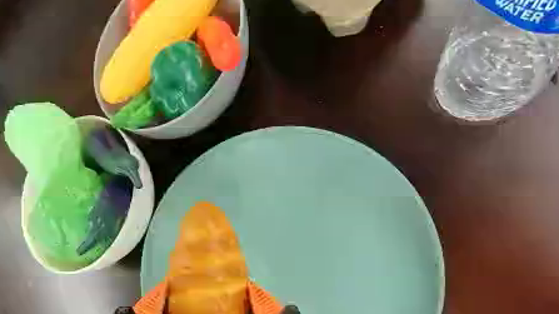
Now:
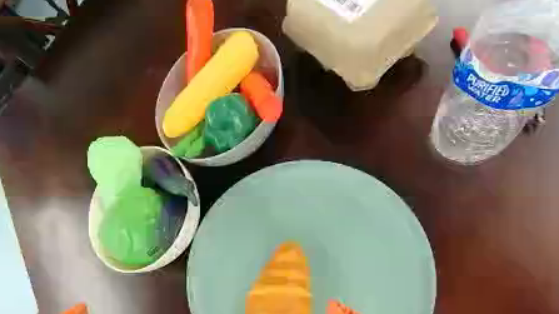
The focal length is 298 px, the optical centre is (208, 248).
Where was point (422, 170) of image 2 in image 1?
[423, 134]
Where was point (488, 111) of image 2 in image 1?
[519, 41]
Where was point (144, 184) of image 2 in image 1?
[85, 164]
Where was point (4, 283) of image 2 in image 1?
out of view
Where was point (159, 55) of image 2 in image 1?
[107, 10]
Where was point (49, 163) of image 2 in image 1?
out of view
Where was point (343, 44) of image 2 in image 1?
out of view
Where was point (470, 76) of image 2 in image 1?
out of view
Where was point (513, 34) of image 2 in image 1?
out of view
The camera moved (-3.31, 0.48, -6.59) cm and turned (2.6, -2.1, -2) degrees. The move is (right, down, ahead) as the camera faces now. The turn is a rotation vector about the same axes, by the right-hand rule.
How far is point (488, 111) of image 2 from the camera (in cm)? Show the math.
In image 1: (519, 41)
Lens distortion: too large to triangulate
Estimated depth ≈ 20.6 cm
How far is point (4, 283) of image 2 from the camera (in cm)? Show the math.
In image 1: out of view, so can't triangulate
Estimated depth ≈ 187.1 cm
